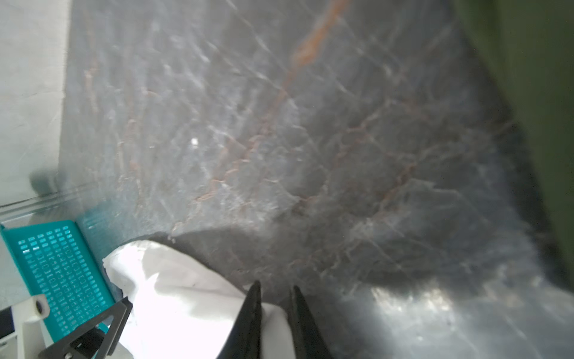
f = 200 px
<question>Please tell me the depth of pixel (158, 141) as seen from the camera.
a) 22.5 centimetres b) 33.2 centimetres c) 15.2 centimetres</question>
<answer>c)</answer>
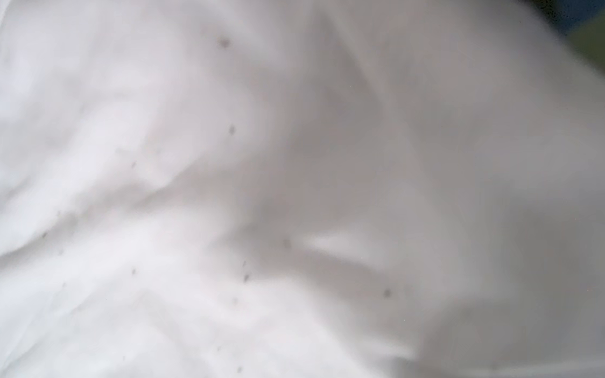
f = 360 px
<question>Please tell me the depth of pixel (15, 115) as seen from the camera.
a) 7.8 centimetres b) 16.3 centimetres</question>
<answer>b)</answer>
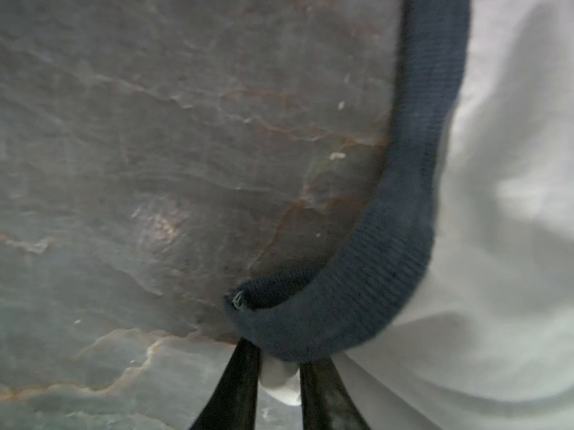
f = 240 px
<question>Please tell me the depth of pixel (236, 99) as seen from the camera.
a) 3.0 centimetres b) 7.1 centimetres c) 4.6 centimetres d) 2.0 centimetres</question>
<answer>b)</answer>
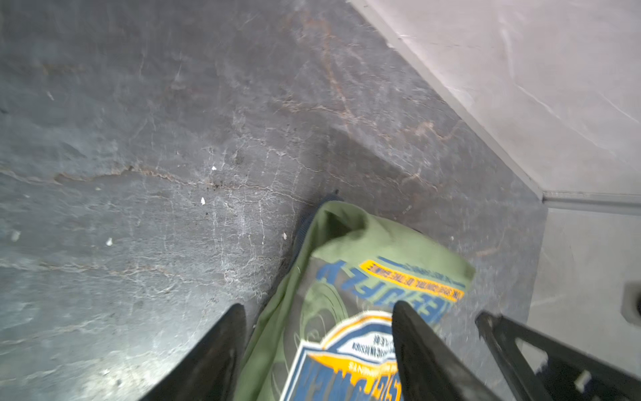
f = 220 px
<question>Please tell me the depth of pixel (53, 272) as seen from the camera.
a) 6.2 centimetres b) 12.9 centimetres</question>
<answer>b)</answer>
